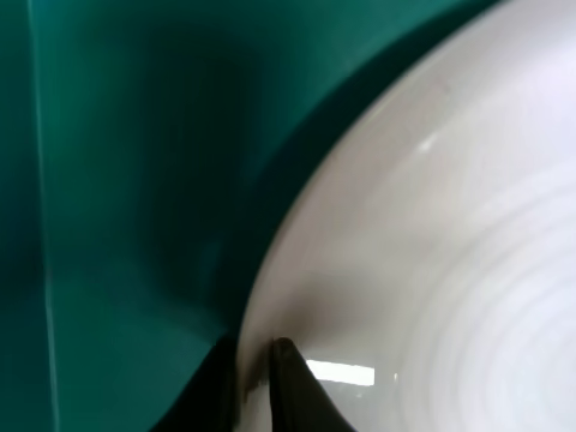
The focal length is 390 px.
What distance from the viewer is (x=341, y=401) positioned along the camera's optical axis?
0.340ft

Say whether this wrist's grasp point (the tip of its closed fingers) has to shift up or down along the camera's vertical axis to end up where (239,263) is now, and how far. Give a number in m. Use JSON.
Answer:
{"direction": "up", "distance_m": 0.022}

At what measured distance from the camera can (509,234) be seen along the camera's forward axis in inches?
3.71

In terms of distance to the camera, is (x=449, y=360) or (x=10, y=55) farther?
(x=449, y=360)

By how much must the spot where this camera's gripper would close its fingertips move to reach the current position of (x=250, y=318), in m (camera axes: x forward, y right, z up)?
(0.001, -0.001, 0.009)

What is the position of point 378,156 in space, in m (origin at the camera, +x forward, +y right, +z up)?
(0.087, 0.020, 0.013)

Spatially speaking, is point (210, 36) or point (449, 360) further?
point (449, 360)

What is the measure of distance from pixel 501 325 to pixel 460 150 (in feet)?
0.15

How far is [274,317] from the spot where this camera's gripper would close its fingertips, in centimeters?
1.1

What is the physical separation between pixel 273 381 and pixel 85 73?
0.08m

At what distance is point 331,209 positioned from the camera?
0.09 m

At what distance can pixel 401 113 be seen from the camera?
85mm

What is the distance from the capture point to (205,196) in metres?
0.09

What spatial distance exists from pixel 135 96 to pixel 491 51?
0.07 meters

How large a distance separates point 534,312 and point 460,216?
0.03m

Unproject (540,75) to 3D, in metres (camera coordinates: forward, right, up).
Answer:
(0.084, 0.052, 0.029)

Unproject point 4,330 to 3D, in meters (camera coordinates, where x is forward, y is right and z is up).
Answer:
(0.089, -0.069, -0.028)

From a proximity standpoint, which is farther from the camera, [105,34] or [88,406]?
[88,406]

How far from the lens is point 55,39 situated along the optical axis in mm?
78

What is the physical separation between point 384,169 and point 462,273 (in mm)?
32

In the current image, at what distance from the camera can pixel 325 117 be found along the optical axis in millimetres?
86

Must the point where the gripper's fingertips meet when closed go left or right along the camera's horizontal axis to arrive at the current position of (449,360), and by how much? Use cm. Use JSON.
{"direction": "right", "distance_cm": 5.0}

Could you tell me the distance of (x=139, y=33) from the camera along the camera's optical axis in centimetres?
7.9

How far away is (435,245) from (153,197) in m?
0.07

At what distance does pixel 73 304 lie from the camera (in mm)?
96
